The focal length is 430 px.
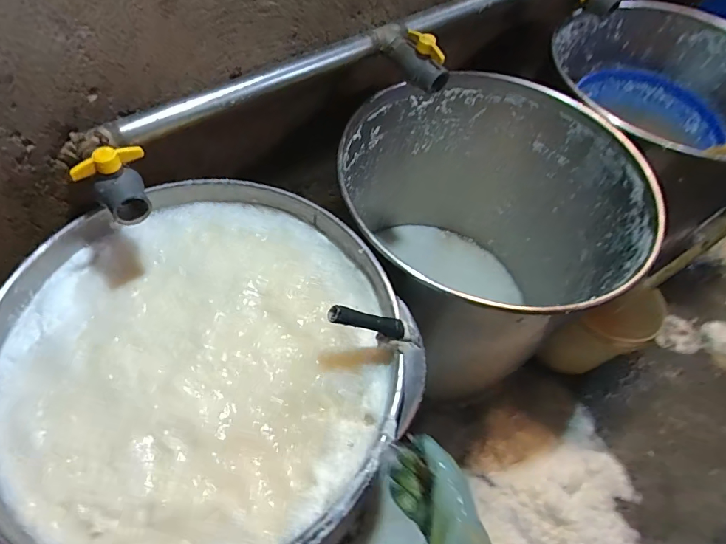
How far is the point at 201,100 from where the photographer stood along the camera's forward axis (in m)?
0.936

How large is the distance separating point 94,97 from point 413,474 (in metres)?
0.922

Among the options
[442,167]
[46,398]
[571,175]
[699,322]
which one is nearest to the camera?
[46,398]

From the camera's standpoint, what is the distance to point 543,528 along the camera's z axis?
56.00 inches

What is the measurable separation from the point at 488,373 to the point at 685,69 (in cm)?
135.2

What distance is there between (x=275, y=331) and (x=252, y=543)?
1.230ft

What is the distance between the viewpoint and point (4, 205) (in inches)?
33.42

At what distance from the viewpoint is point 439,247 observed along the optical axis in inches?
75.80

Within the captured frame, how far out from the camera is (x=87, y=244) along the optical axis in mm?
930

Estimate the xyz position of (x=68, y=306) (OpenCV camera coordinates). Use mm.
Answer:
(-621, 73, 857)

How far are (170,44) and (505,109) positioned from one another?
39.04 inches

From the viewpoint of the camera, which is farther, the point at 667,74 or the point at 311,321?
the point at 667,74

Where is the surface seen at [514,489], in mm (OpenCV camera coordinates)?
(496, 722, 1481)

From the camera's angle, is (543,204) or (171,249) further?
(543,204)

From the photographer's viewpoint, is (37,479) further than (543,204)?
No

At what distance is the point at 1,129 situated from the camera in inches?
30.01

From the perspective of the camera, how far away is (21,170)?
0.828 metres

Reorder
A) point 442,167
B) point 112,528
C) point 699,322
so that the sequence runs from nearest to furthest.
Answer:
1. point 112,528
2. point 442,167
3. point 699,322

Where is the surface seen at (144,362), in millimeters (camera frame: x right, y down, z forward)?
(-439, 182, 828)

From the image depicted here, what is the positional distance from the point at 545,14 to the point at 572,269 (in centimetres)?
87.4

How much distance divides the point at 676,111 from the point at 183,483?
2.070 metres

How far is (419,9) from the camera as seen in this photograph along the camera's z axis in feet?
4.195

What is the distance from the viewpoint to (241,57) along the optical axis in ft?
3.192
